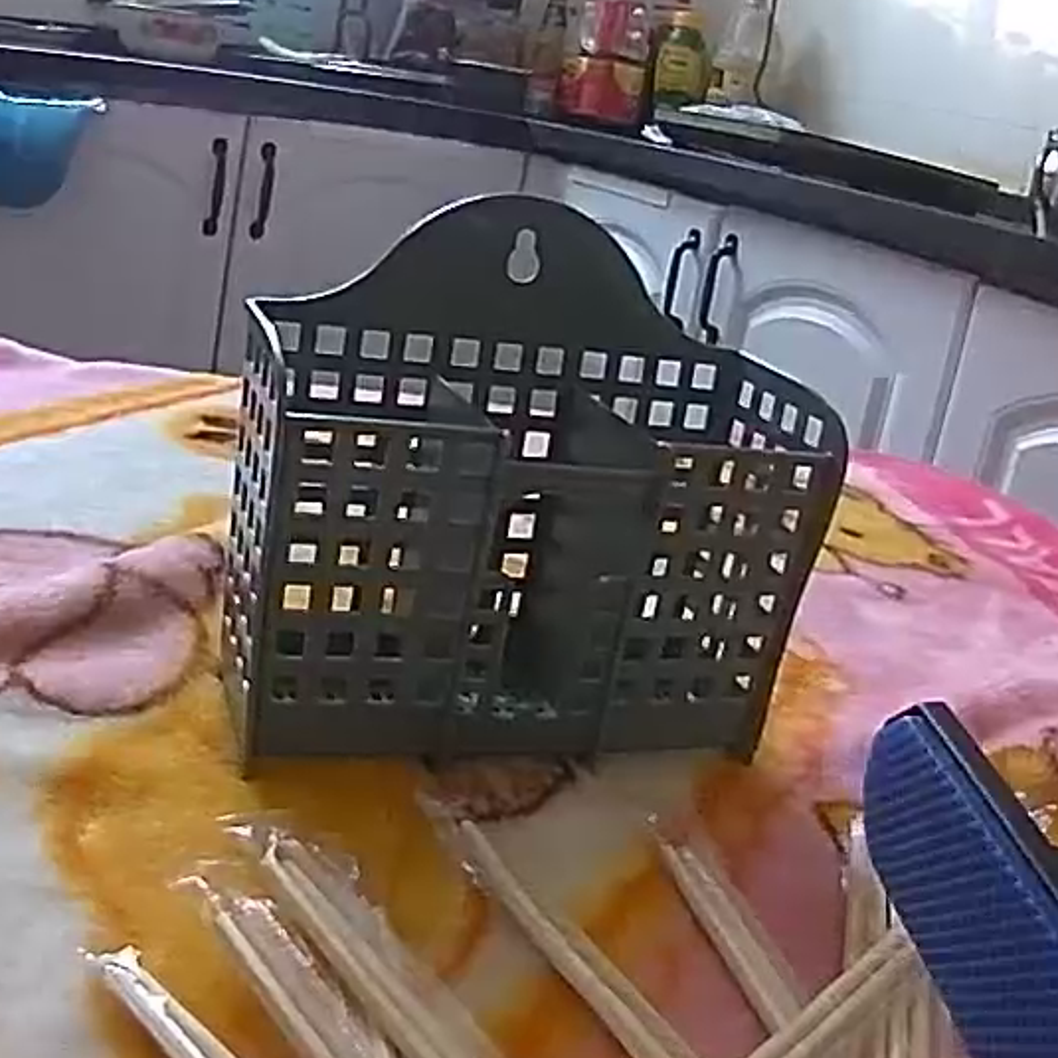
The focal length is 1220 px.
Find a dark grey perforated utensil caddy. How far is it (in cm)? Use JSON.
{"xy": [521, 513], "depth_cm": 33.7}
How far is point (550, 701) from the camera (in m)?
0.360
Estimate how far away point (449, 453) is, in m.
0.323
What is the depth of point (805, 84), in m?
1.923
